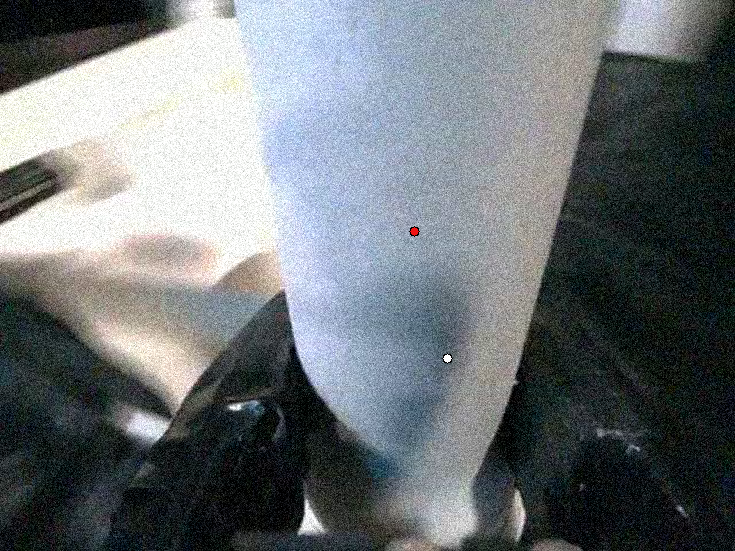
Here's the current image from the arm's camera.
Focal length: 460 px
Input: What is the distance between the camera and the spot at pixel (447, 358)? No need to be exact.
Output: Roughly 7 cm.
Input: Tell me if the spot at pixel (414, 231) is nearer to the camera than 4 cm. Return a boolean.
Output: False
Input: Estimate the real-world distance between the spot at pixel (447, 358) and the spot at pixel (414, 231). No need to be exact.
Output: roughly 2 cm
